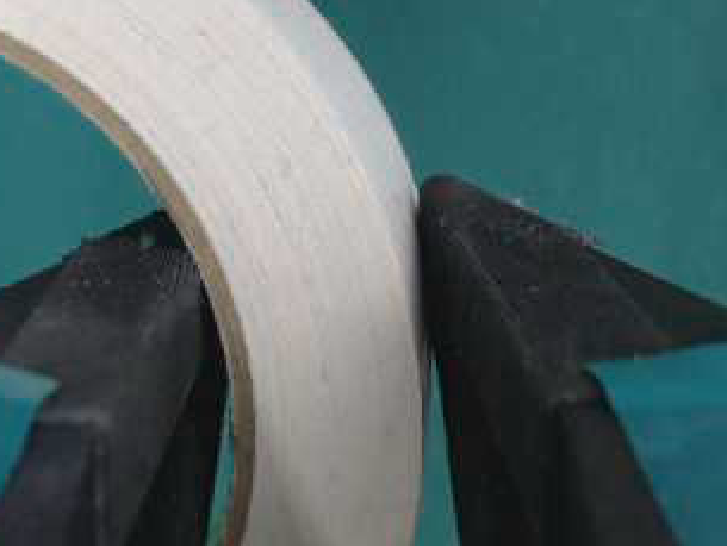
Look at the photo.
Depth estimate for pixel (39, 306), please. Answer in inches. Depth: 4.2 inches.
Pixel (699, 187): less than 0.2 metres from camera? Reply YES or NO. NO
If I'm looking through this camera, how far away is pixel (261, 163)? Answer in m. Its depth is about 0.124 metres.
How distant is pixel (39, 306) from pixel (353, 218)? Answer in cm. Approximately 3.0 centimetres.
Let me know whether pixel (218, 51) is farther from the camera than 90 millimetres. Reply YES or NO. YES
